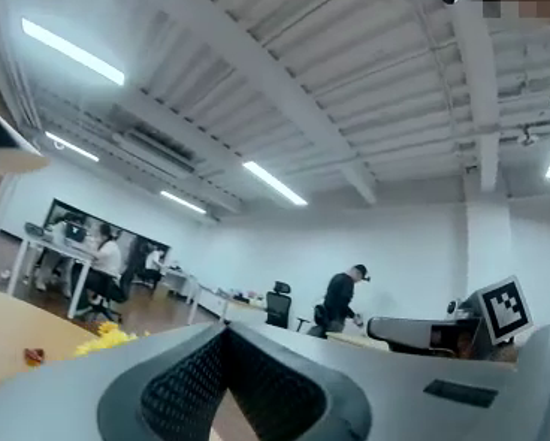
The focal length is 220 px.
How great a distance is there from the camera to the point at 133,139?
10.760 ft

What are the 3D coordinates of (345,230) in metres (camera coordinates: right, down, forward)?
(1.210, 0.183, 3.893)

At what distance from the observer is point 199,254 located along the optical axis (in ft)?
20.183

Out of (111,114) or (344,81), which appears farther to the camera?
(111,114)

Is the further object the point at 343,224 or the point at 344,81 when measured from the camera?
the point at 343,224

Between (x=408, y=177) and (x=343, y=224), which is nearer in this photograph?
(x=408, y=177)

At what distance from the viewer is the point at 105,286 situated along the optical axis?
7.073ft

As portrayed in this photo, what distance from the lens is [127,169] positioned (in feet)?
15.147

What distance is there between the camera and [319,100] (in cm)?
229.5

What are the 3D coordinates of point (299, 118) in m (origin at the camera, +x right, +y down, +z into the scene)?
(0.282, -1.060, 2.275)

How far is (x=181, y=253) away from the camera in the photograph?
5887 millimetres

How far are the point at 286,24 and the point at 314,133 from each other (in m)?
1.182

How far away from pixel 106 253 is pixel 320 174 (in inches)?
132.72

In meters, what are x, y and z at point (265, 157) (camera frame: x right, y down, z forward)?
(-0.143, -1.026, 3.636)

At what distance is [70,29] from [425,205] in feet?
17.182

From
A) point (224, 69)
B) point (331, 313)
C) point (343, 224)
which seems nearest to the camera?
point (224, 69)

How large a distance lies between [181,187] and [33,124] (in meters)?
3.782

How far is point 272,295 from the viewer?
3657 mm

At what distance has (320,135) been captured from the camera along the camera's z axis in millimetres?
2471

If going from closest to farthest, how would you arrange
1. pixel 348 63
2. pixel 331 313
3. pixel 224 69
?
pixel 348 63, pixel 224 69, pixel 331 313

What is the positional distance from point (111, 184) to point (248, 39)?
15.826 ft

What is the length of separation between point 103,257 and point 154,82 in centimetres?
230.2

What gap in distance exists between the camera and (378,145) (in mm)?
2762
